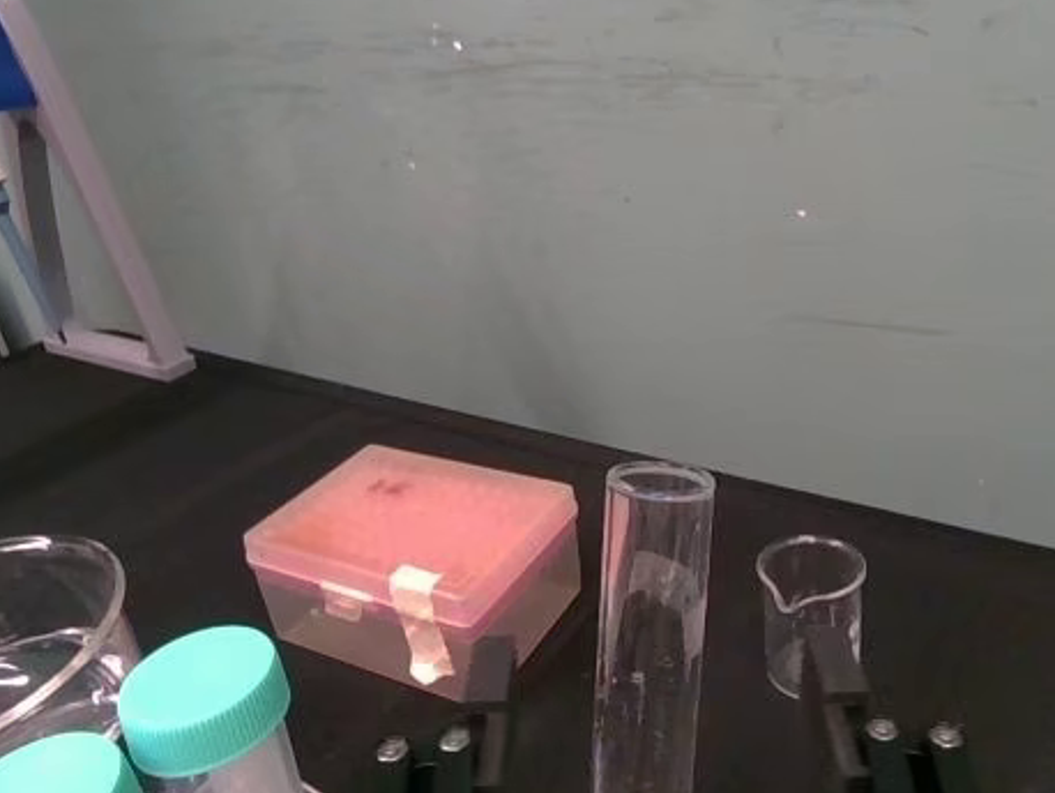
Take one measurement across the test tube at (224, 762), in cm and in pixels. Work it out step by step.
Physical span ≈ 3.0 cm
Endpoints: (150, 776), (290, 750)
Span in the image = sqrt((290 - 150)^2 + (776 - 750)^2) = 142 px
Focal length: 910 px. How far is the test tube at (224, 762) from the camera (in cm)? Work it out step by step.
Depth = focal length * physical span / span in the image = 910 * 3.0 / 142 = 19.2 cm
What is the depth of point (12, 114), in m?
0.627
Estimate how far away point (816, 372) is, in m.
0.762
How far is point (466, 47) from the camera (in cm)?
81.5
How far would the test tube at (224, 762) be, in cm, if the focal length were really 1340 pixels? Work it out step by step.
Depth = focal length * physical span / span in the image = 1340 * 3.0 / 142 = 28.3 cm
